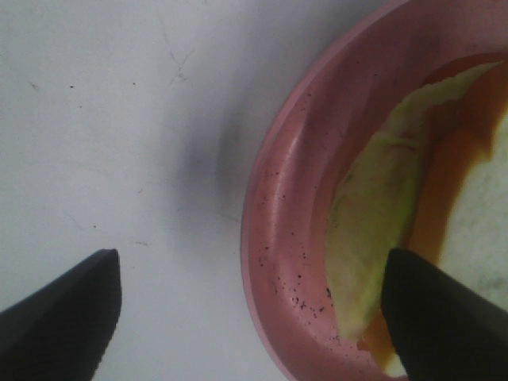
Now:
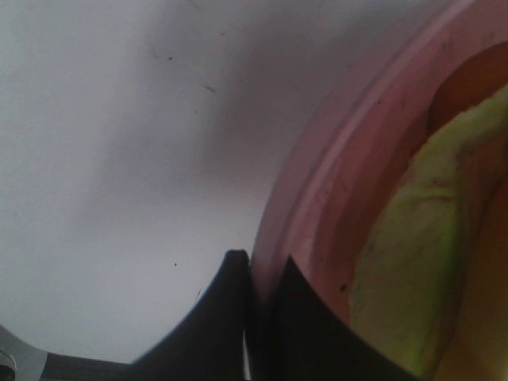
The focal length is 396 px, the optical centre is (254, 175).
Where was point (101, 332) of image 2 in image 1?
out of view
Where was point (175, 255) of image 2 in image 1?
out of view
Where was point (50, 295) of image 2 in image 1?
out of view
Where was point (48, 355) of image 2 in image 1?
out of view
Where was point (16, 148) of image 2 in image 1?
out of view
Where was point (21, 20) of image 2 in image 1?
out of view
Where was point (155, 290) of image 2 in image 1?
out of view
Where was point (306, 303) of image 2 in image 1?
on the gripper
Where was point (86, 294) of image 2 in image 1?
out of view
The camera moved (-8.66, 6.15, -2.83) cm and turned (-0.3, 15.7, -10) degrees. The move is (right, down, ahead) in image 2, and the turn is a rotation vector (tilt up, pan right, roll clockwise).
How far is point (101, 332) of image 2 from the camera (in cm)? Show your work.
In image 1: out of view, so can't triangulate
Estimated depth ≈ 22.0 cm
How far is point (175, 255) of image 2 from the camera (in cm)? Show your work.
In image 1: out of view, so can't triangulate
Estimated depth ≈ 21.7 cm
